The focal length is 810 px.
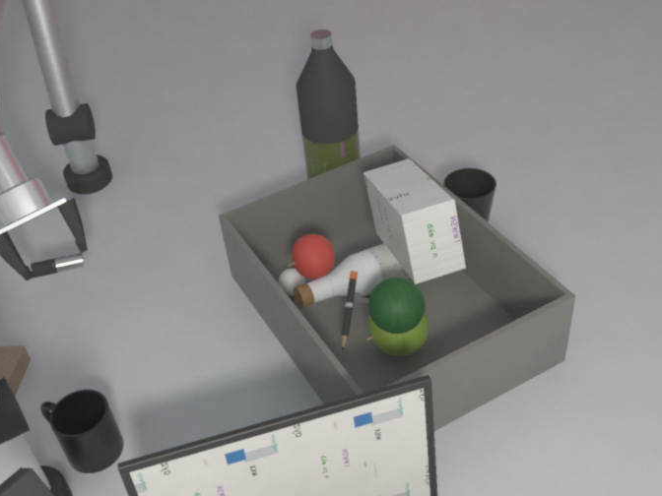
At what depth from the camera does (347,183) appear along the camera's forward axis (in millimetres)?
1243

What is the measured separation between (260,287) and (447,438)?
31.8 cm

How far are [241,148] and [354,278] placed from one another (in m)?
0.506

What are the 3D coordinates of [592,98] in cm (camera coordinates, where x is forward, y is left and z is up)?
(152.8, -48.8, 27.9)

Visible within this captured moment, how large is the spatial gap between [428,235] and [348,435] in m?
0.285

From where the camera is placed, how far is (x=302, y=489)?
842mm

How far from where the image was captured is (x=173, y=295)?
47.93 inches

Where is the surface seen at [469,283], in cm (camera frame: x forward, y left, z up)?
(118.3, -20.1, -5.2)

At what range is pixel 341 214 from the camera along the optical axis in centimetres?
127.4

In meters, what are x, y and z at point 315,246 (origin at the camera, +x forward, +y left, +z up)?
(1.086, 0.021, 0.002)

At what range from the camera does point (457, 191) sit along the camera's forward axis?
1251 millimetres

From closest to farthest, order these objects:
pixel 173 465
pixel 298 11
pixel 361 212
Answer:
pixel 173 465
pixel 361 212
pixel 298 11

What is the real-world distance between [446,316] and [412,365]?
10.2cm

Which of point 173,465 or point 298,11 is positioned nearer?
point 173,465

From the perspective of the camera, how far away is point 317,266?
108.6 centimetres

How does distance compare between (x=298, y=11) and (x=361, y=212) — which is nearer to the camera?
(x=361, y=212)

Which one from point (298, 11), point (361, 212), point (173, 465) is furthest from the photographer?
point (298, 11)

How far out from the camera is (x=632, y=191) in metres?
1.316

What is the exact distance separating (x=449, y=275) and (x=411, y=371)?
0.192m

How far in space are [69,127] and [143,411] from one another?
1.786 feet

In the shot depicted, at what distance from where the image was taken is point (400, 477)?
875 mm

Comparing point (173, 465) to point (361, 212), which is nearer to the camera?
point (173, 465)

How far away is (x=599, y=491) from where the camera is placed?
3.027 ft
